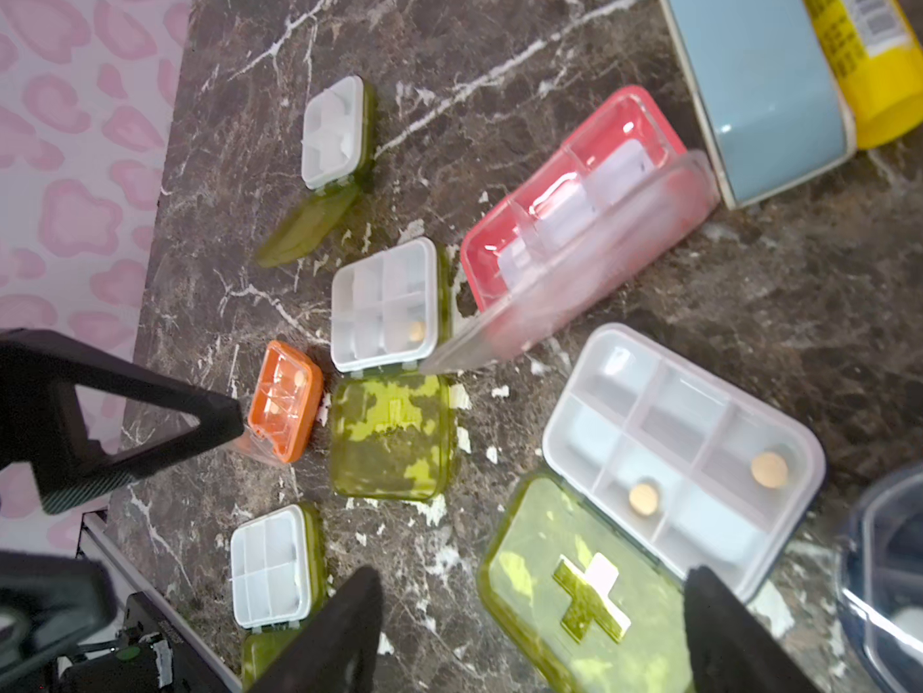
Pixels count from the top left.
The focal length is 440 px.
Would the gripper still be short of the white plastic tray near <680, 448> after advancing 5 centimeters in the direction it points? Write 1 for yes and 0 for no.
1

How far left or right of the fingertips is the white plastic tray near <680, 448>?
6 centimeters right

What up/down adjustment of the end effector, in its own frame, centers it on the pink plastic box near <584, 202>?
5 centimeters up

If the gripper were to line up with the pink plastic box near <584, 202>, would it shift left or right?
right

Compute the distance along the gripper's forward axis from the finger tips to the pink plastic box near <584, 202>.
15 centimeters

